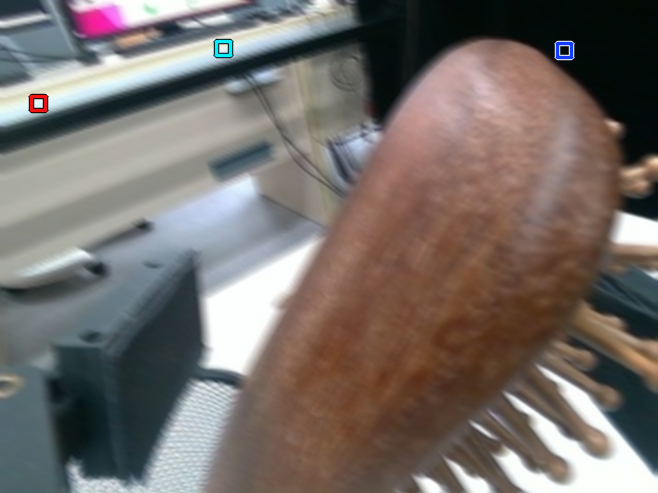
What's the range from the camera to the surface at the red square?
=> about 101.3 centimetres
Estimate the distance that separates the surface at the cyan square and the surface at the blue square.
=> about 87.9 centimetres
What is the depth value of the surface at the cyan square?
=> about 121.2 centimetres
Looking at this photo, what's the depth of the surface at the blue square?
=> about 109.1 centimetres
